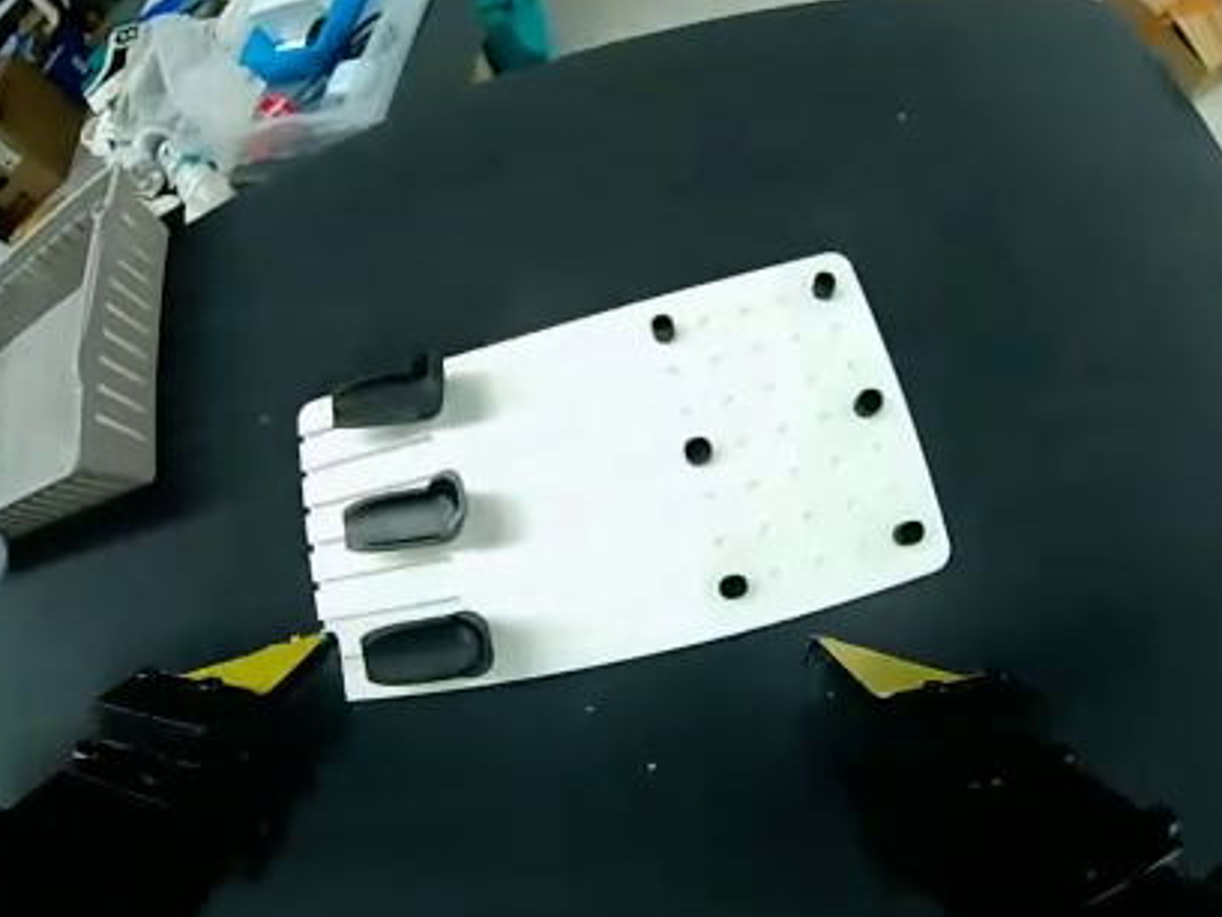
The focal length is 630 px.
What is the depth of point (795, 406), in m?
0.273
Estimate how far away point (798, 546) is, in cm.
25.7
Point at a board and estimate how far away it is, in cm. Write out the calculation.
Pixel: (621, 471)
Edges: (562, 326), (655, 651)
Apparent size = sqrt((655 - 562)^2 + (651 - 326)^2) = 338 px
Actual size ≈ 15.9 cm
Distance from the camera = focal length * actual size / apparent size = 630 * 15.9 / 338 = 29.6 cm
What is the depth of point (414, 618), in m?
0.285
